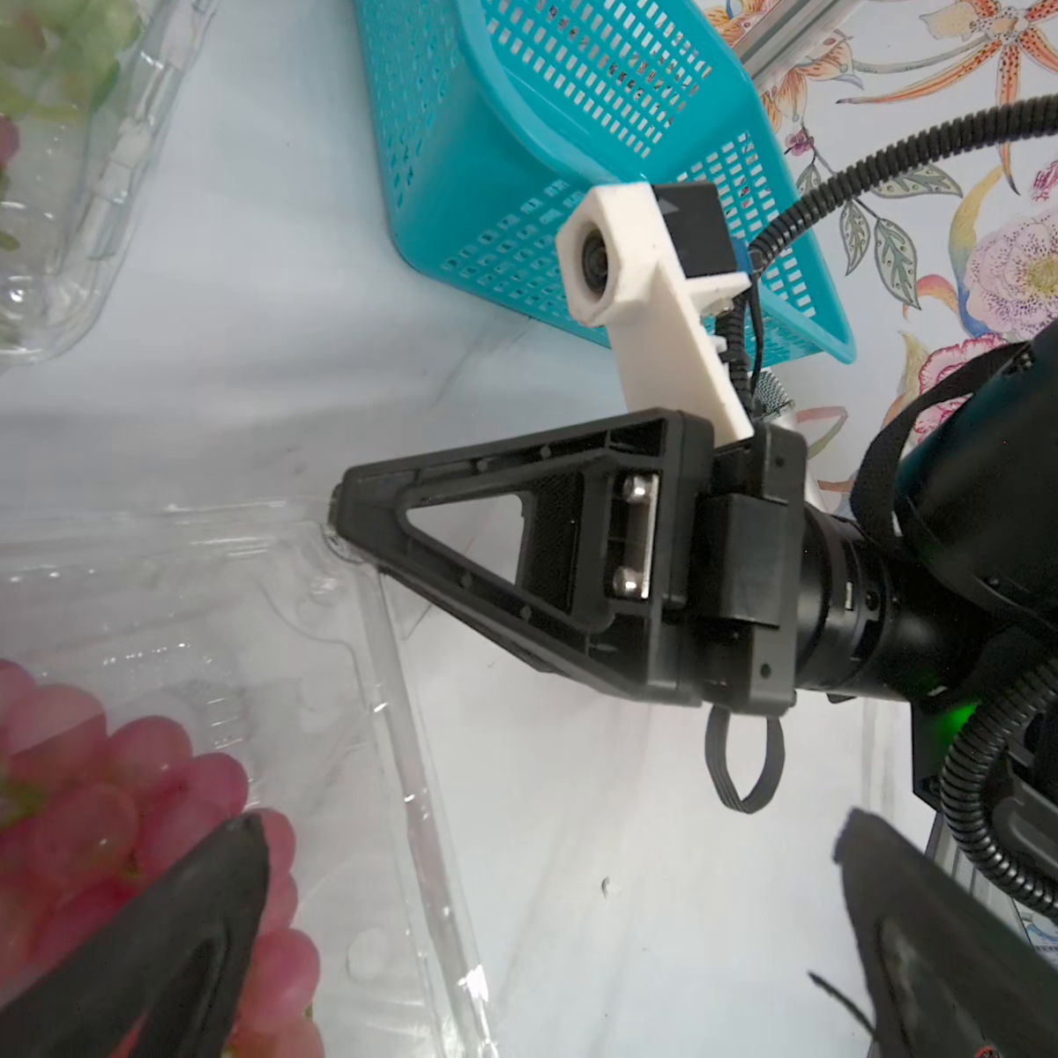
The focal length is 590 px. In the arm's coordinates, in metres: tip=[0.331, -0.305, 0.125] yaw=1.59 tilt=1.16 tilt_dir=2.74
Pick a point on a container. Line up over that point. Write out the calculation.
Container: pixel (207, 614)
Spot straight below the gripper: (277, 865)
Gap right in the picture ≈ -0.035 m
Gap up in the picture ≈ 0.060 m
Picture right, in the arm's axes = (cos(yaw), sin(yaw)) = (cos(1.59), sin(1.59)) = (-0.019, 1.000)
Picture up, in the arm's axes = (-sin(yaw), cos(yaw)) = (-1.000, -0.019)
Move = gap right * picture right + gap up * picture up = -0.035 * (-0.019, 1.000) + 0.060 * (-1.000, -0.019) = (-0.059, -0.036) m
New position = tip + move = (0.331, -0.305) + (-0.059, -0.036) = (0.272, -0.341) m
Length of the move = sqrt((-0.059)^2 + (-0.036)^2) = 0.069 m
Lined up before moving (within 0.02 m)? 0.069 >= 0.02, so no
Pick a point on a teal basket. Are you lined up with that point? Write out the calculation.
Teal basket: pixel (502, 170)
Spot straight below the gripper: (277, 865)
Gap right in the picture ≈ 0.000 m
Gap up in the picture ≈ 0.204 m
Picture right, in the arm's axes = (cos(yaw), sin(yaw)) = (cos(1.59), sin(1.59)) = (-0.019, 1.000)
Picture up, in the arm's axes = (-sin(yaw), cos(yaw)) = (-1.000, -0.019)
Move = gap right * picture right + gap up * picture up = 0.000 * (-0.019, 1.000) + 0.204 * (-1.000, -0.019) = (-0.204, -0.004) m
New position = tip + move = (0.331, -0.305) + (-0.204, -0.004) = (0.127, -0.309) m
Length of the move = sqrt((-0.204)^2 + (-0.004)^2) = 0.204 m
Lined up (within 0.02 m)? 0.204 >= 0.02, so no
